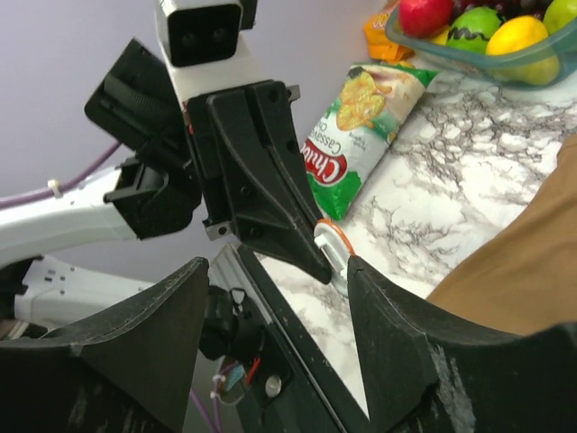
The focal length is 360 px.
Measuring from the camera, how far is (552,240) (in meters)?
0.343

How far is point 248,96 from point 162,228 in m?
0.173

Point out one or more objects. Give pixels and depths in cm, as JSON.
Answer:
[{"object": "brooch", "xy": [332, 248], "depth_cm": 18.0}, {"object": "chips bag", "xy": [361, 135], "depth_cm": 54.4}]

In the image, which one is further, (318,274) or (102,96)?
(102,96)

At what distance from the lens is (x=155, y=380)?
90mm

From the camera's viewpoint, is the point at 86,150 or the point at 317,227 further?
the point at 86,150

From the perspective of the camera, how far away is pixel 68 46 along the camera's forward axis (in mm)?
552

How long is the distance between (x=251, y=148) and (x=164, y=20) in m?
0.078

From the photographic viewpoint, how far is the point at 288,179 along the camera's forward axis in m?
0.206

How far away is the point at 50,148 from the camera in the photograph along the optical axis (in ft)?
1.945

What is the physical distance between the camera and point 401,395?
76 mm

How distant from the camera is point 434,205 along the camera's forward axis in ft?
1.557

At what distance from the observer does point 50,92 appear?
0.564 m

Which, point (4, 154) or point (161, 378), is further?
point (4, 154)

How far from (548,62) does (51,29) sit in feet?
2.277

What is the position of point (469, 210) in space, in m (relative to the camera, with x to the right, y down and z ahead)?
(0.220, -0.010, 0.434)

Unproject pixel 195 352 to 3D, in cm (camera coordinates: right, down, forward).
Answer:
(-3.4, 4.7, 12.5)

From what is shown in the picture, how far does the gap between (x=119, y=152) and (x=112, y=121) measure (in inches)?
16.33
